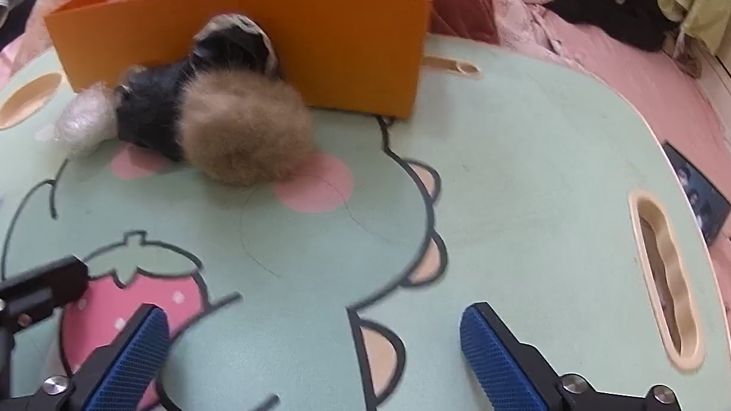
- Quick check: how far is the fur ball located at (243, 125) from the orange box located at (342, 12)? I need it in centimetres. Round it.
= 7
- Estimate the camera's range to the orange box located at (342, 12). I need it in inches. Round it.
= 6
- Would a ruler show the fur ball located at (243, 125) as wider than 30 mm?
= Yes
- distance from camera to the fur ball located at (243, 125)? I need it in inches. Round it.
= 5
